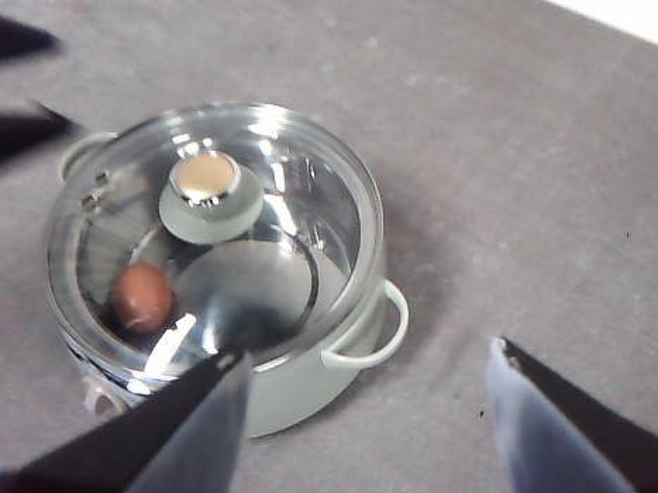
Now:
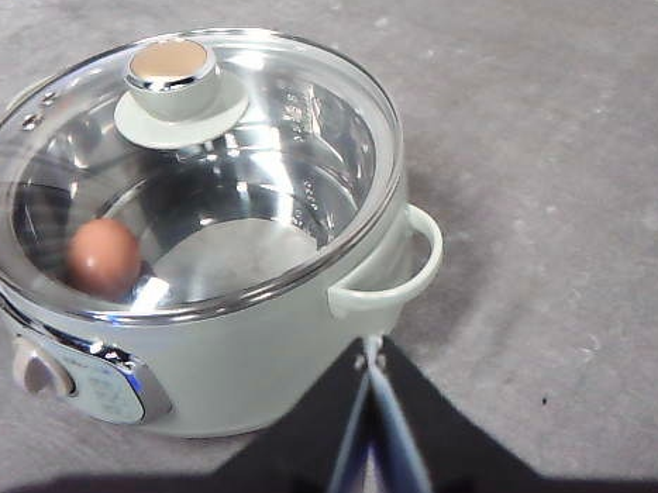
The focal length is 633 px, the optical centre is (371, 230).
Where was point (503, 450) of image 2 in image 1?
on the gripper
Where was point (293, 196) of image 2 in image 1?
[294, 237]
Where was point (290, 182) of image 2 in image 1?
[292, 221]
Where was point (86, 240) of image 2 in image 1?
[127, 284]
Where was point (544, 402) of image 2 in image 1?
[481, 414]
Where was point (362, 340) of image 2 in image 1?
on the gripper
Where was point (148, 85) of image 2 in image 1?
[187, 199]
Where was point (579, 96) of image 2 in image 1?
[539, 134]
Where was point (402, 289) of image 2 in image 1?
[376, 356]
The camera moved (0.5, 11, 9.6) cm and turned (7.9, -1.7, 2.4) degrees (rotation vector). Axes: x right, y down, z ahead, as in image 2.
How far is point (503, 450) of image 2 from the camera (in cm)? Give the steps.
Same point in image 1: it moves with the camera, so can't triangulate
Depth ~ 8.5 cm
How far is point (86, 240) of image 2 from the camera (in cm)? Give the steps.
Same point in image 1: (127, 284)
Lens distortion: small
Without the rotation = (127, 284) rotated by (-7.9, 1.7, -2.4) degrees = (147, 382)
Disparity in y = 382 - 240 = 142 px
Pixels from centre = 382 - 230 = 152 px
Depth = (focal length * move down - pixels from centre * move ahead) / disparity = (633 * 11 - 152 * 9.6) / 142 = (6963 - 1459.2) / 142 = 5503.8 / 142 = 38.8 cm
